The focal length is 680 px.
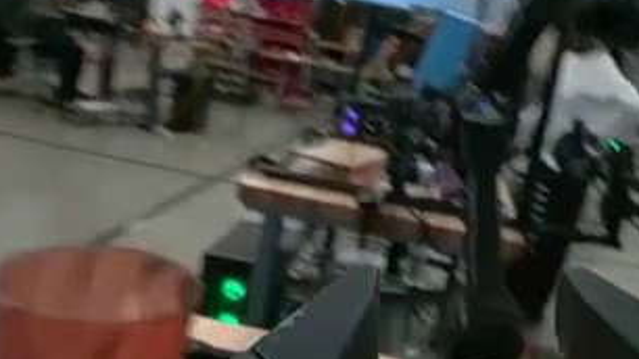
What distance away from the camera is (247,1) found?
566.0 centimetres

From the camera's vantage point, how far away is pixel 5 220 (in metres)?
3.579

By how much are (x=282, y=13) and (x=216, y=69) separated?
733mm

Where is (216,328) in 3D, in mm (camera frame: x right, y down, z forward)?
(-136, 202, 940)

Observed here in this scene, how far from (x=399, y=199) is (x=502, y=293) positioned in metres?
1.251

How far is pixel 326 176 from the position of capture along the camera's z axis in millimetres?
2125

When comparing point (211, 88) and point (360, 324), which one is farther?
point (211, 88)

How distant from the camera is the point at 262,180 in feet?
6.579

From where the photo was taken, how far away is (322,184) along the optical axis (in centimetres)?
203.3

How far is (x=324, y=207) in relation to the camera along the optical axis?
6.153ft

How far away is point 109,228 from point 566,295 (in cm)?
375.4

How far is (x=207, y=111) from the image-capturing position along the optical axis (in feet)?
19.320

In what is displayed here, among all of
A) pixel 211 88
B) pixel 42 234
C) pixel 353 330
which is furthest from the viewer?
pixel 211 88

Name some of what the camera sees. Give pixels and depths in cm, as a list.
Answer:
- red tumbler (88, 337): 28.6 cm

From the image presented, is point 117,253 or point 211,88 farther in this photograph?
point 211,88

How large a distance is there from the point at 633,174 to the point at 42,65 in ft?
17.250

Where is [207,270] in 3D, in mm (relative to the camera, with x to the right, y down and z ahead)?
(-373, 312, 2398)

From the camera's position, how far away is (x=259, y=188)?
191.9cm
